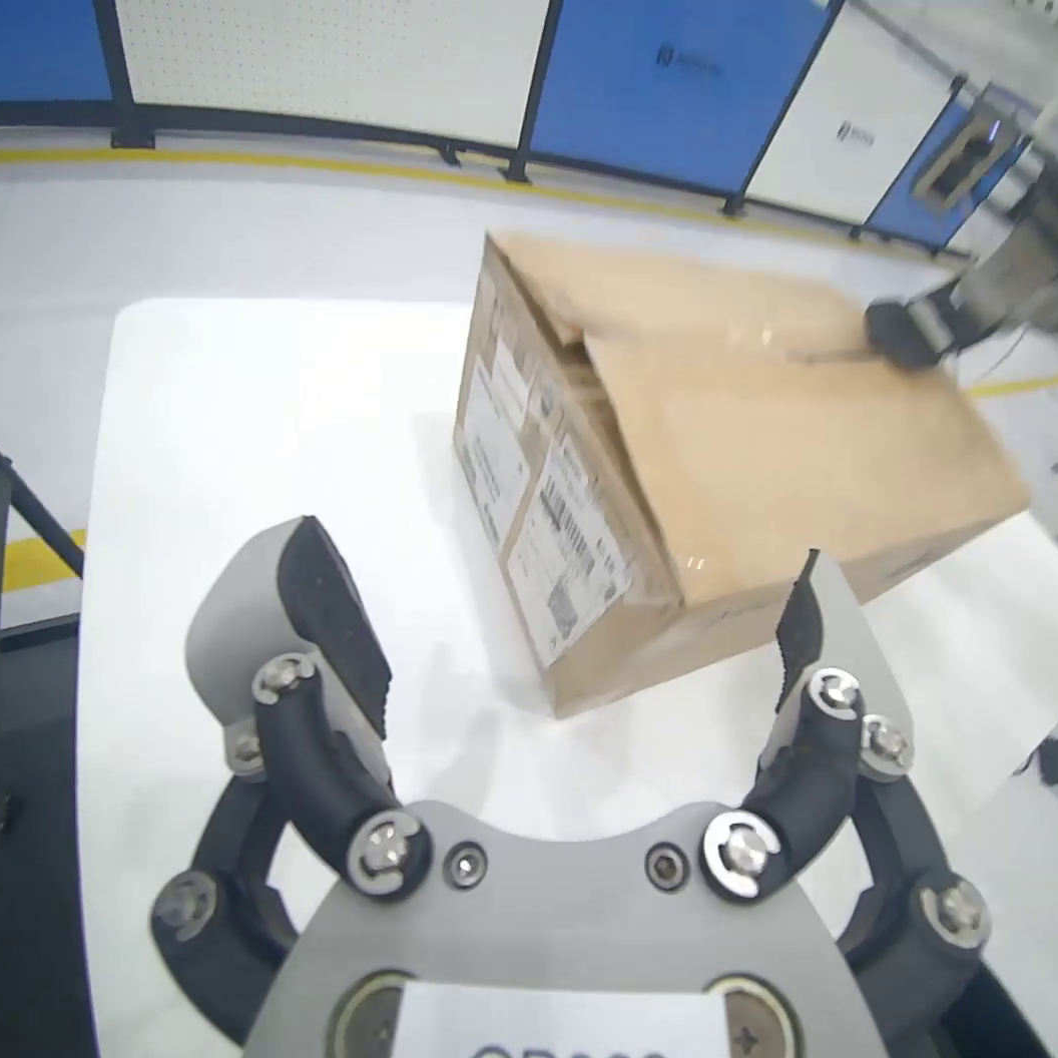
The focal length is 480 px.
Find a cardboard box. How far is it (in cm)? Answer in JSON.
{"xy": [664, 428], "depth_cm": 20.4}
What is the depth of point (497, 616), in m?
0.317
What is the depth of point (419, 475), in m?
0.360
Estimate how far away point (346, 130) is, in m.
1.772
